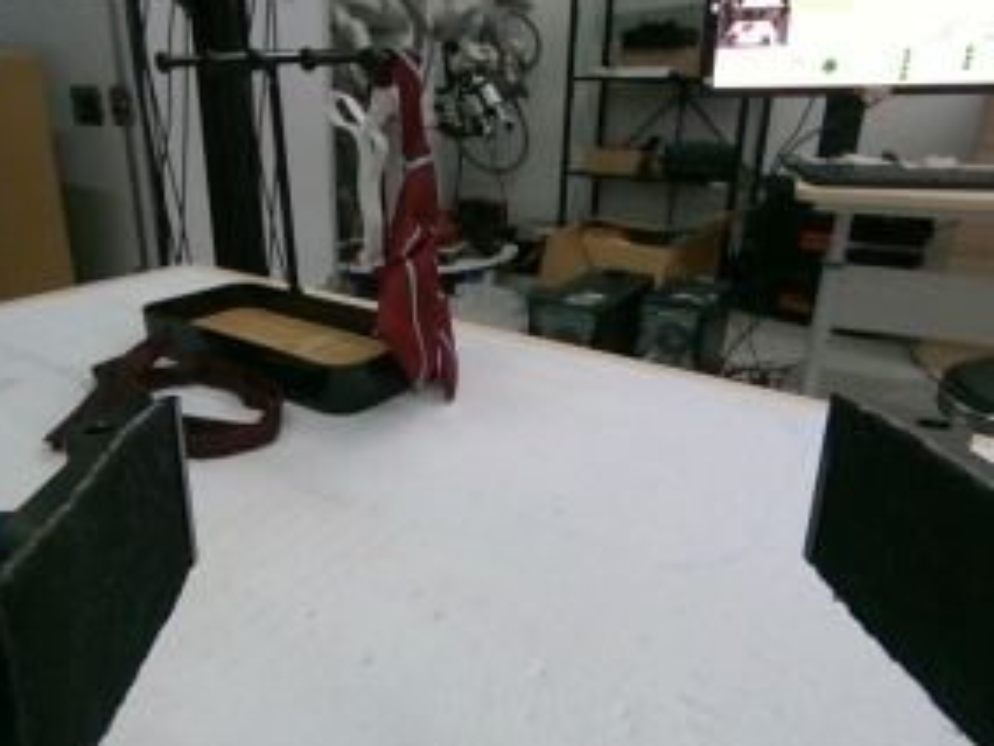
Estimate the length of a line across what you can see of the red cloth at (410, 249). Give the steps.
Real span ~ 16.9 cm
Endpoints: (395, 54), (421, 382)
Apparent span = sqrt((421 - 395)**2 + (382 - 54)**2) = 329 px
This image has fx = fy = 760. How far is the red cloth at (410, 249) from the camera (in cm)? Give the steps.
Depth = focal length * real span / apparent span = 760 * 16.9 / 329 = 39.0 cm
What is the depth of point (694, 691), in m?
0.232
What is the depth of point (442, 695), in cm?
23.2
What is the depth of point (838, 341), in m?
2.547
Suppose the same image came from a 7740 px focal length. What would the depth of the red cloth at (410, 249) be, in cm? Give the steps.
Depth = focal length * real span / apparent span = 7740 * 16.9 / 329 = 397.6 cm
